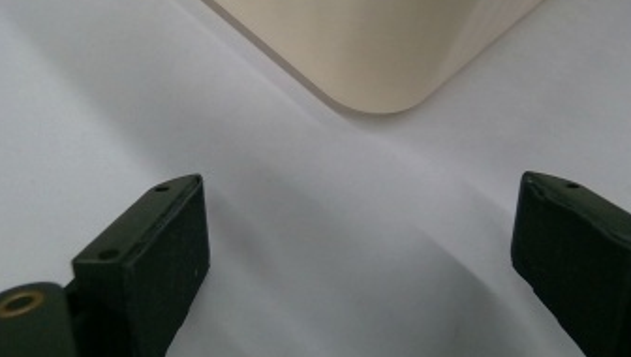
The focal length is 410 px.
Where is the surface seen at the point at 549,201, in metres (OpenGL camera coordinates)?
(0.048, -0.005, -0.082)

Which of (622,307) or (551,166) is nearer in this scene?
(622,307)

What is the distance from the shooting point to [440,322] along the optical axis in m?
0.112

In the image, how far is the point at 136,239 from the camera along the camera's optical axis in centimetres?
6.6

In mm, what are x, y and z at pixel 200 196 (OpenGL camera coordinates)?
(-25, -4, -88)

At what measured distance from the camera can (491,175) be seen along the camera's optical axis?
140 mm

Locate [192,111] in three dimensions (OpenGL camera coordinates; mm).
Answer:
(-40, 22, -133)

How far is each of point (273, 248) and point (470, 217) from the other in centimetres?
6.4

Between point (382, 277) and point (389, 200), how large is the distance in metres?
0.025

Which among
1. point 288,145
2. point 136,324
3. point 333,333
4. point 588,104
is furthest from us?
point 588,104

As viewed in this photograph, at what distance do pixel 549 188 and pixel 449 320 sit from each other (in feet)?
0.161

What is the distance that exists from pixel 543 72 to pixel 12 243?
198 millimetres

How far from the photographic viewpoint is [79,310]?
0.063 meters

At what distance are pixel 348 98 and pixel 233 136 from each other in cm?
3.9

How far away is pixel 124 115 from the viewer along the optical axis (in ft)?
0.421

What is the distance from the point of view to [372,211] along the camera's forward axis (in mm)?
126

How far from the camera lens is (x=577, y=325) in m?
0.075

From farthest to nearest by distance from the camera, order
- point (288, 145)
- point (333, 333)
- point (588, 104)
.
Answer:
point (588, 104) > point (288, 145) > point (333, 333)

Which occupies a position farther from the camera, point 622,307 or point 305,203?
point 305,203

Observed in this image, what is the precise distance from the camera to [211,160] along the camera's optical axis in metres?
0.126

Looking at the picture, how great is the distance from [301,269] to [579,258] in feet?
0.218

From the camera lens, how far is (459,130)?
0.148m

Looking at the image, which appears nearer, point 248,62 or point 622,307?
point 622,307
